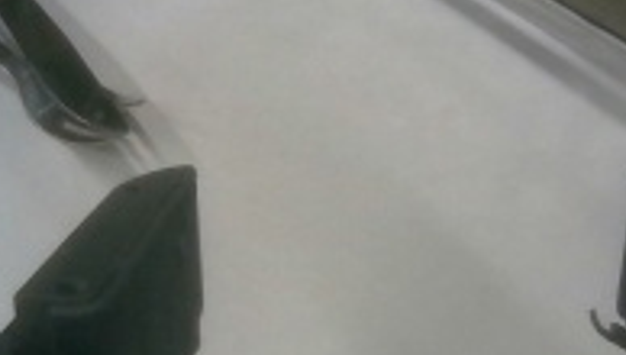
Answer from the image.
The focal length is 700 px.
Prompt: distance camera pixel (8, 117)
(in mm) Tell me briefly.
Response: Pixel (8, 117) has a depth from the camera of 249 millimeters.

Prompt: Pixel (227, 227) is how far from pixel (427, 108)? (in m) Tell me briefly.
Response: Pixel (227, 227) lies at a distance from pixel (427, 108) of about 0.070 meters.

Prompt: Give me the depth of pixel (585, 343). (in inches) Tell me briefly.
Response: In camera coordinates, pixel (585, 343) has a depth of 6.5 inches.

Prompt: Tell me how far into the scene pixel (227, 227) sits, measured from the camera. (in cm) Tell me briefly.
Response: The camera is separated from pixel (227, 227) by 20.5 centimeters.

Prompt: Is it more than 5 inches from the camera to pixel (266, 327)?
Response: yes

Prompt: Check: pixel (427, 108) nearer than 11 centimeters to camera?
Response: no

